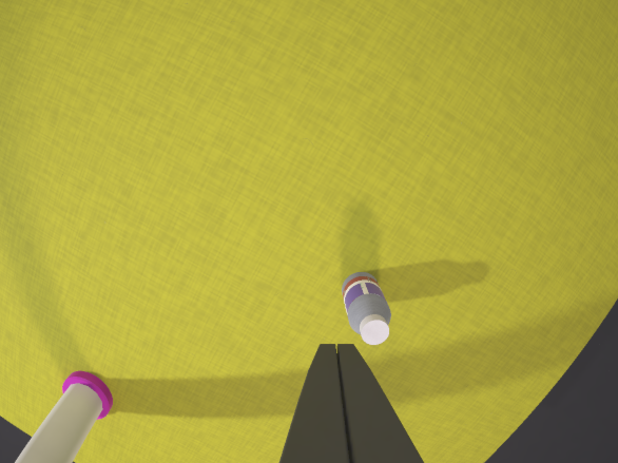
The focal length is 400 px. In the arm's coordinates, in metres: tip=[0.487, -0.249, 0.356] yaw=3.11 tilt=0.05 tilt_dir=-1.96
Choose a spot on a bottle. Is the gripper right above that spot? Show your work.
Bottle: at (366, 307)
Where the gripper would land: (311, 193)
Error right in the image ≈ 0.057 m
Error up in the image ≈ -0.107 m
Image right, in the arm's axes = (cos(yaw), sin(yaw)) = (cos(3.11), sin(3.11)) = (-1.000, 0.032)
Image up, in the arm's axes = (-sin(yaw), cos(yaw)) = (-0.032, -1.000)
Move = error right · image right + error up · image up = 0.057 · (-1.000, 0.032) + (-0.107) · (-0.032, -1.000) = (-0.054, 0.109) m
Goal = tip + move = (0.487, -0.249) + (-0.054, 0.109) = (0.433, -0.140) m
Distance to move = √((-0.054)² + 0.109²) = 0.122 m
Lined up (within 0.02 m)? 0.122 ≥ 0.02, so no
